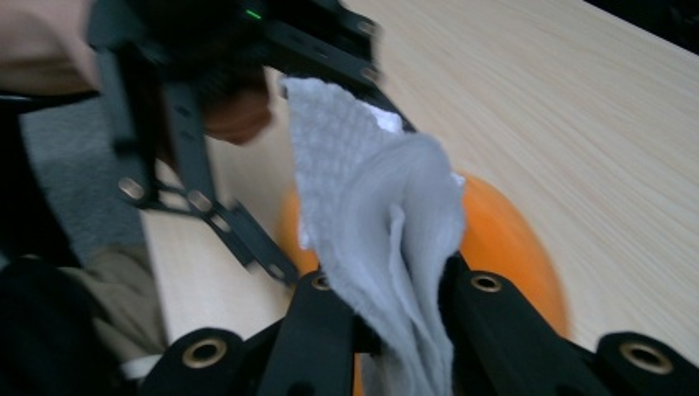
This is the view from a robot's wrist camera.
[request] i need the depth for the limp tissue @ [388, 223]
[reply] ~7.8 centimetres
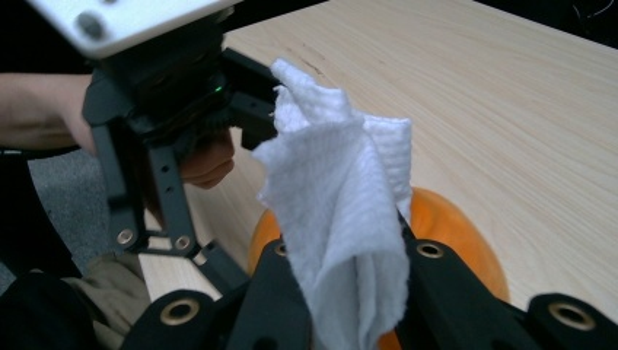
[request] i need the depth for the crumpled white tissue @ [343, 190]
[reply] ~6.9 centimetres
